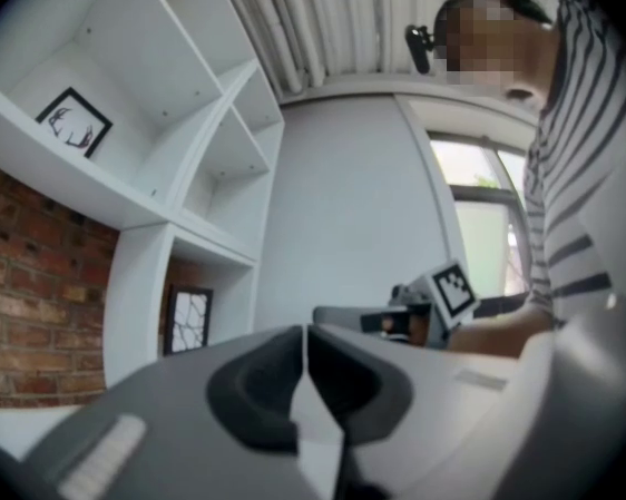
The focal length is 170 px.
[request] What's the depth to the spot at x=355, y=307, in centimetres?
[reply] 17 cm from the camera.
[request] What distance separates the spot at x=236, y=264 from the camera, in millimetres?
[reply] Approximately 429 mm.
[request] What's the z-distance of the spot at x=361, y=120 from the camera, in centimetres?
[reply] It's about 103 cm away.
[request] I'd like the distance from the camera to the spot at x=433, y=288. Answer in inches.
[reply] Around 6 in.
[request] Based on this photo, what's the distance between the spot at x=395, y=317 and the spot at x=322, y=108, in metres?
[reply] roughly 1.61 m
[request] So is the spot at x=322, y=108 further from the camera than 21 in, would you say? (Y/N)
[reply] Y
